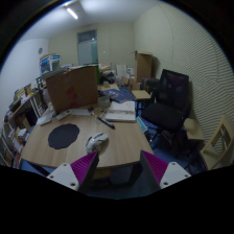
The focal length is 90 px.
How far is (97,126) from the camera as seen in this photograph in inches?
19.88

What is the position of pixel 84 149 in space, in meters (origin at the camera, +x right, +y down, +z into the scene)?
(-0.151, 0.151, 0.378)

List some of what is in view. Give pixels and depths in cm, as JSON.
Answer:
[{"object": "office chair", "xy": [167, 104], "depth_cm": 122.6}, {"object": "dark round mouse mat", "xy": [63, 135], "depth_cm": 45.0}, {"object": "worktop", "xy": [120, 146], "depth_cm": 39.0}]

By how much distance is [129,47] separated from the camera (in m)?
2.999

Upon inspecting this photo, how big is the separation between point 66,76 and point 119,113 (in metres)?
0.475

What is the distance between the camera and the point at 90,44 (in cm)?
273.8

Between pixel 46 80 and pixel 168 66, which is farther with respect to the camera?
pixel 168 66

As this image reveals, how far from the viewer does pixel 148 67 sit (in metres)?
1.880

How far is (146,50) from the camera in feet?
6.920

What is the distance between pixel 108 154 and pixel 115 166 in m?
0.059

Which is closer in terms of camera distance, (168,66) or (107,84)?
(107,84)

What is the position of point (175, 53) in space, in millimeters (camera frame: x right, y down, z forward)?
(1060, -1134, 1056)

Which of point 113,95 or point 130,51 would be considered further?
point 130,51

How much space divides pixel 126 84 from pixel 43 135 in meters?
2.738

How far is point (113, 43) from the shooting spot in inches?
111.57

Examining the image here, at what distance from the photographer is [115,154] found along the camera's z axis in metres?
0.359

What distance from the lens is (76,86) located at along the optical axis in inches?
24.16

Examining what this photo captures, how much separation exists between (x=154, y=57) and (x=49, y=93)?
234.4 centimetres
